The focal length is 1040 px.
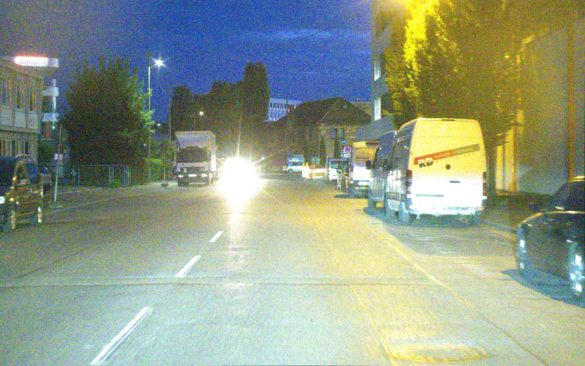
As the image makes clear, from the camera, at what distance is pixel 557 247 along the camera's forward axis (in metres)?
12.6

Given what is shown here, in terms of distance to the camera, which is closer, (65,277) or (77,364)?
(77,364)

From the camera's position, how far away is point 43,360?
7.93 meters

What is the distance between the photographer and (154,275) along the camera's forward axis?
543 inches

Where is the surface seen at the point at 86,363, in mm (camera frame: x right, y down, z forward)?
(-1512, 1356, 7736)

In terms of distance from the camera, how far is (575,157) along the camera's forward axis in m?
34.8

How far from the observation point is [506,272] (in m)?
14.7

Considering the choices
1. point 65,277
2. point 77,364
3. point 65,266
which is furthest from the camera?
point 65,266

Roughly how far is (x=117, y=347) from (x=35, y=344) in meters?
0.76

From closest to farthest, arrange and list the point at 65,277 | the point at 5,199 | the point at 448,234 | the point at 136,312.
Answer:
the point at 136,312 → the point at 65,277 → the point at 448,234 → the point at 5,199

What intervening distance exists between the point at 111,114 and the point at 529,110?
39.7 metres

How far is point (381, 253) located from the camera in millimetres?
17438

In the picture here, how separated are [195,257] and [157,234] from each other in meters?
5.61

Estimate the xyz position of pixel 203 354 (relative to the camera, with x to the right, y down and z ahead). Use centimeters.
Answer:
(-68, 135, 810)

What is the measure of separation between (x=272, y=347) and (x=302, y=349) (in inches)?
13.3

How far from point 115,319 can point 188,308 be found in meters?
0.95

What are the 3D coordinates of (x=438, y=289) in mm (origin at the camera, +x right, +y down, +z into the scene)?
(1759, 1301, 12443)

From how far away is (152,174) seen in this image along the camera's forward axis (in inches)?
3049

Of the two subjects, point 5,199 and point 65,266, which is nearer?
point 65,266

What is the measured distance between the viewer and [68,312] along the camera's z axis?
10.5 m

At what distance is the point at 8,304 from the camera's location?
437 inches

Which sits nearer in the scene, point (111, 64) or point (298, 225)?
point (298, 225)

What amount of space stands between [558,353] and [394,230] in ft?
49.0
